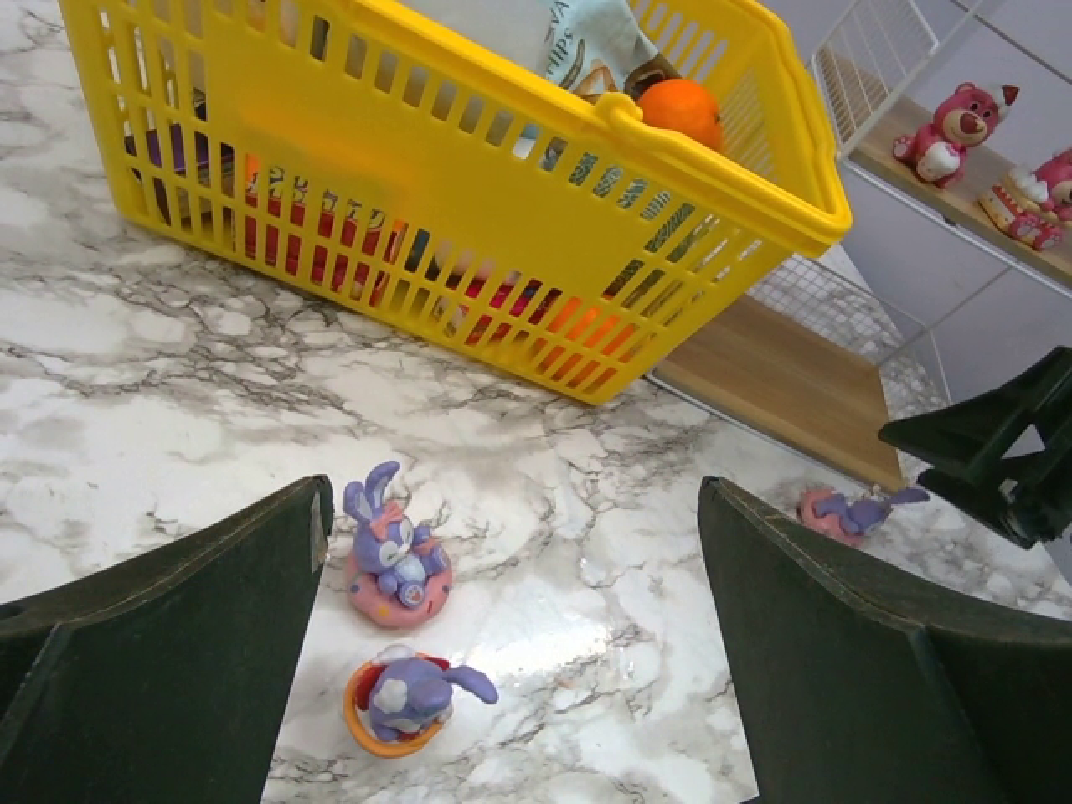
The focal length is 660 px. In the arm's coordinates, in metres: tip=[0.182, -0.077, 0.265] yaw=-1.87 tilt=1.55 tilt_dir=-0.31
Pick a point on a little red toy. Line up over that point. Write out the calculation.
Little red toy: pixel (968, 116)
Where the gripper would land: (324, 733)
Offset right in the picture ~ 0.286 m
Offset up in the picture ~ 0.323 m
Picture right, in the arm's axes = (cos(yaw), sin(yaw)) = (cos(-1.87), sin(-1.87)) = (-0.295, -0.956)
Picture up, in the arm's axes = (-sin(yaw), cos(yaw)) = (0.956, -0.295)
Move = offset right * picture right + offset up * picture up = 0.286 * (-0.295, -0.956) + 0.323 * (0.956, -0.295) = (0.224, -0.369) m
Target = tip + move = (0.182, -0.077) + (0.224, -0.369) = (0.406, -0.446) m
Length of the move = sqrt(0.224**2 + (-0.369)**2) = 0.432 m
Already lined up (within 0.02 m)? 0.432 >= 0.02, so no
